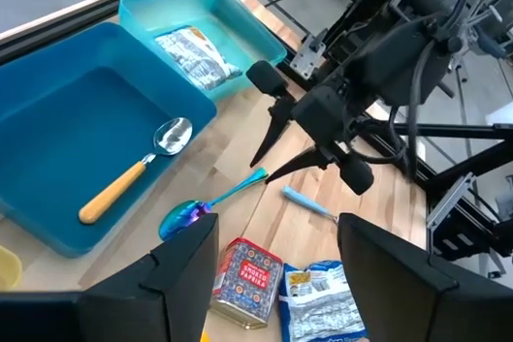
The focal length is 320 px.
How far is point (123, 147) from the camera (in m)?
0.402
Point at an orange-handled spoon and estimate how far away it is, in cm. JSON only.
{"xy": [129, 177], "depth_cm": 37.4}
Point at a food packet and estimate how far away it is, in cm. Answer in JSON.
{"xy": [194, 52], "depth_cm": 49.3}
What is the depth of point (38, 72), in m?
0.352
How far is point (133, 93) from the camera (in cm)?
44.9
